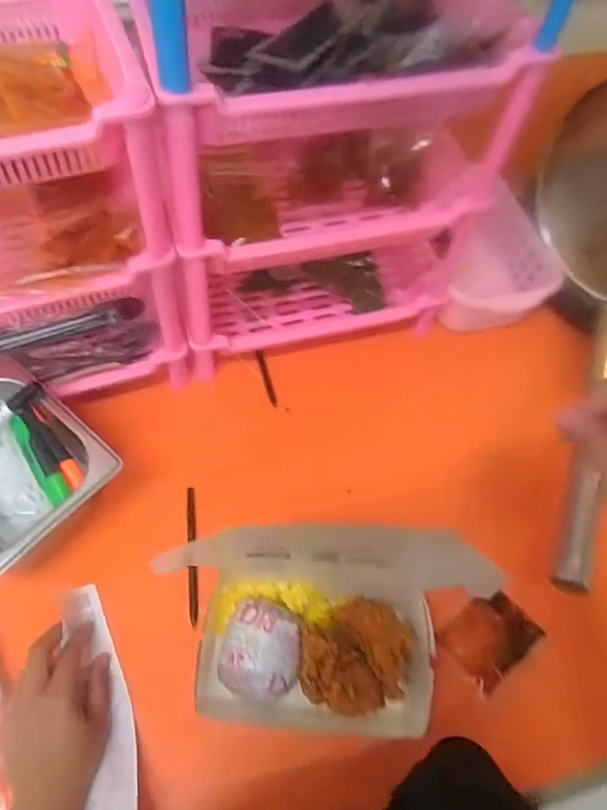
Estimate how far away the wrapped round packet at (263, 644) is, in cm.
49.9
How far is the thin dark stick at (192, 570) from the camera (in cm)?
57.6
